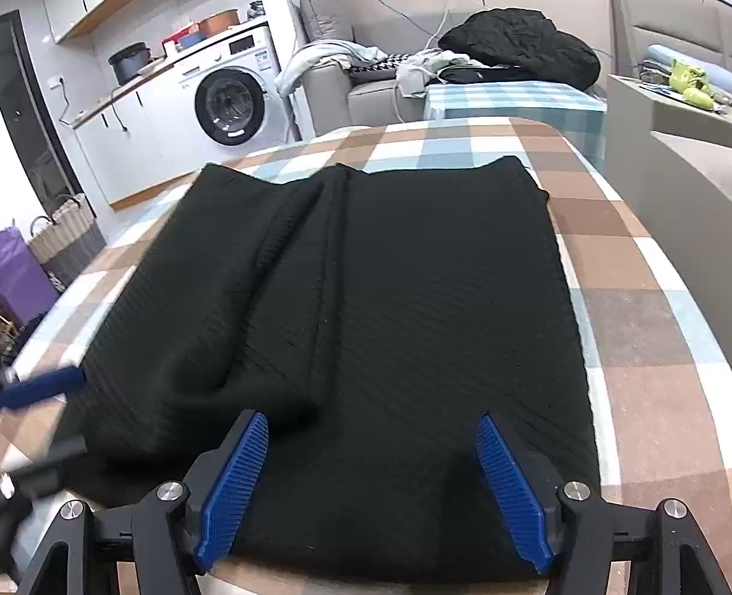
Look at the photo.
> Checking: how far is the surface at (586, 237) from my camera right now?
roughly 257 millimeters
> Depth reading at the surface at (619, 173)?
roughly 817 millimeters
> Tell which is farther away: the surface at (355, 311) or the surface at (628, 406).
the surface at (355, 311)
> How distant is the surface at (442, 352) from the surface at (586, 237)?
roughly 177 millimeters
